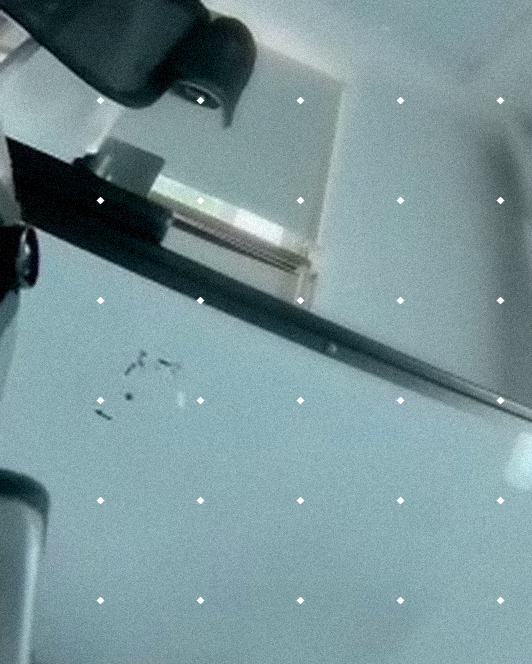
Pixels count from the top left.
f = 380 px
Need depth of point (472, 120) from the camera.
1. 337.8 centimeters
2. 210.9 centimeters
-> 2. 210.9 centimeters
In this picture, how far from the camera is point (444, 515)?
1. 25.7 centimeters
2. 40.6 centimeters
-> 1. 25.7 centimeters
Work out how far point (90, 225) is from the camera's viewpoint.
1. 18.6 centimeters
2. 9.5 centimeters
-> 1. 18.6 centimeters
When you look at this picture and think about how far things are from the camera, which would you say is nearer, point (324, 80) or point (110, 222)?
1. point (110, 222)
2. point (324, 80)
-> 1. point (110, 222)
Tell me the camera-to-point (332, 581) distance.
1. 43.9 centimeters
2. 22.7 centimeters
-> 2. 22.7 centimeters
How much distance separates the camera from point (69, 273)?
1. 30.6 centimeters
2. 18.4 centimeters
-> 2. 18.4 centimeters
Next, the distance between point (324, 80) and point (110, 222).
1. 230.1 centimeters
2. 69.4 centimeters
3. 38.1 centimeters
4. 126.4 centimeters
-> 1. 230.1 centimeters
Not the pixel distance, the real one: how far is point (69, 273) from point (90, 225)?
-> 2.9 centimeters.
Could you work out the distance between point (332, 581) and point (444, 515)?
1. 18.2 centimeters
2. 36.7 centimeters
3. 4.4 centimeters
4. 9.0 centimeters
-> 4. 9.0 centimeters
